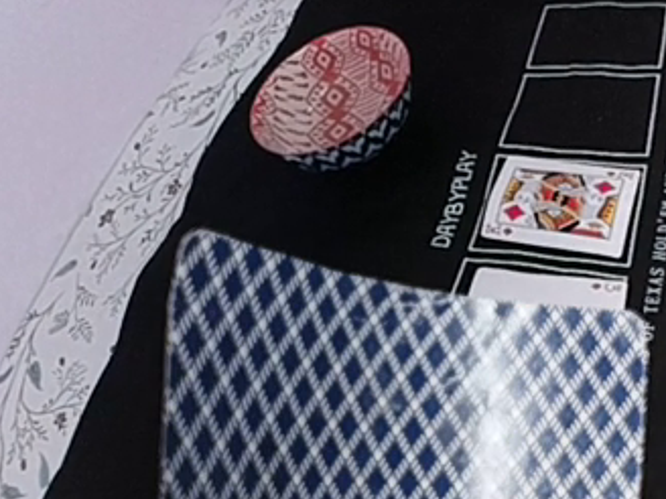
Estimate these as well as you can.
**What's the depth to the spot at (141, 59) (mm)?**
Depth: 641mm.

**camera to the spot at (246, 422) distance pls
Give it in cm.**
6.7cm or so.

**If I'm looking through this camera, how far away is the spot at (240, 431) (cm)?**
About 6.7cm.

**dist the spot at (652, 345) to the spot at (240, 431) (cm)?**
They're about 30.4cm apart.

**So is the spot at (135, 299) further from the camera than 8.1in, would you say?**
yes

